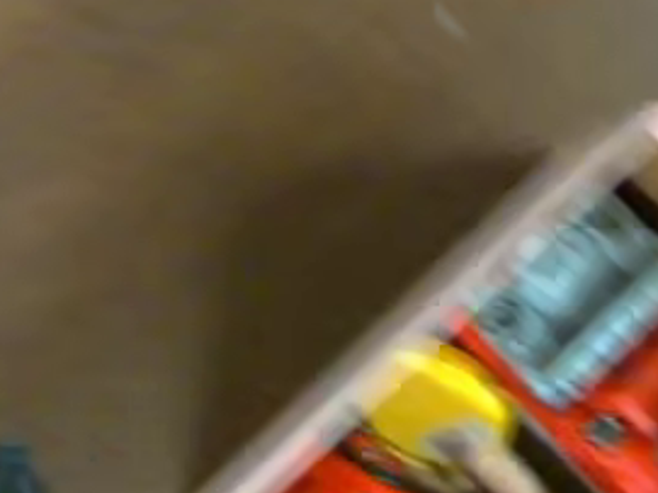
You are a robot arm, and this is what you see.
Prompt: i need the depth for pixel <520, 139>
Use a full sentence.
Response: The scene depth at pixel <520, 139> is 10.6 inches.

Prompt: Would you say pixel <100, 355> sits under 6 inches away from the camera? Return a boolean.
Response: False

Prompt: Of the two, pixel <639, 348> and pixel <261, 299>, which one is farther back? Use a full sentence.
Response: Out of pixel <639, 348> and pixel <261, 299>, the one further from the camera is pixel <261, 299>.

Prompt: Work out how far pixel <273, 382> is from the camera's viewpoint. Use a full sentence.
Response: The camera sees pixel <273, 382> at a depth of 10.9 inches.

Prompt: Pixel <154, 440> — depth? Use a full sentence.
Response: The image puts pixel <154, 440> at a depth of 11.1 inches.

Prompt: How far does the camera sit from pixel <413, 20>? Use a full sentence.
Response: Pixel <413, 20> sits 10.7 inches from the camera.

